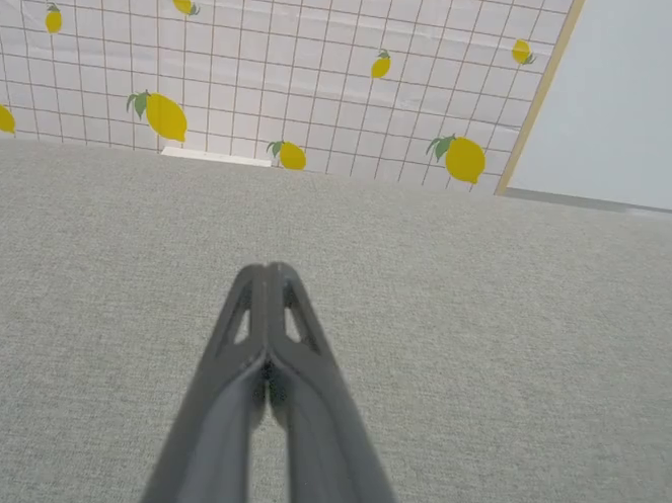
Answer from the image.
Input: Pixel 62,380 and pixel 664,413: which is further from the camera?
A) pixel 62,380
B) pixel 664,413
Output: B)
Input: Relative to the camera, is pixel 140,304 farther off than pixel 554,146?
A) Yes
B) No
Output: B)
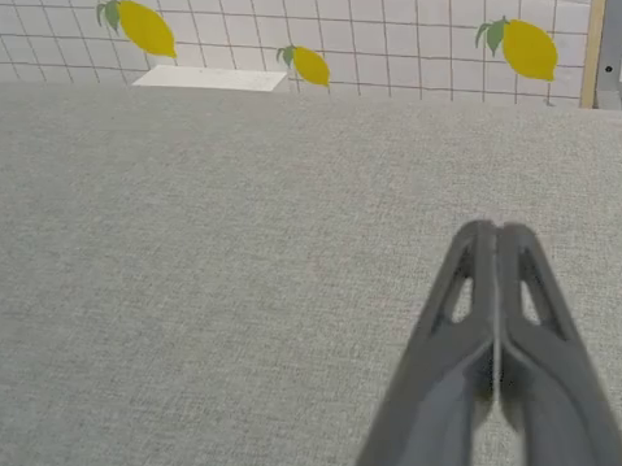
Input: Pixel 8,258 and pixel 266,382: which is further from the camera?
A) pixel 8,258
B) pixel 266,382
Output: A)
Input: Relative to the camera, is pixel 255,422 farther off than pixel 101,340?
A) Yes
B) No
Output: B)
